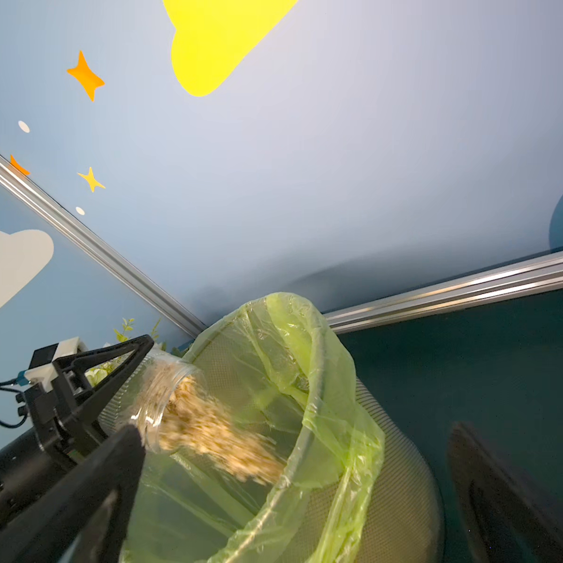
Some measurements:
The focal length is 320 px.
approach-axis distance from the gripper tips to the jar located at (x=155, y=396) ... 0.13 m
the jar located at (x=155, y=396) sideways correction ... 0.12 m left
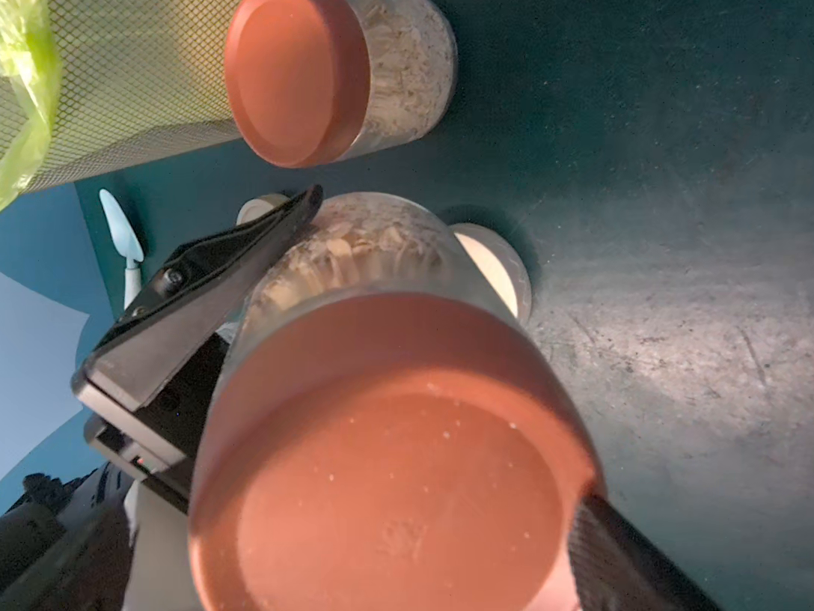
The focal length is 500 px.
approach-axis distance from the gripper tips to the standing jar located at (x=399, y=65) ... 0.19 m
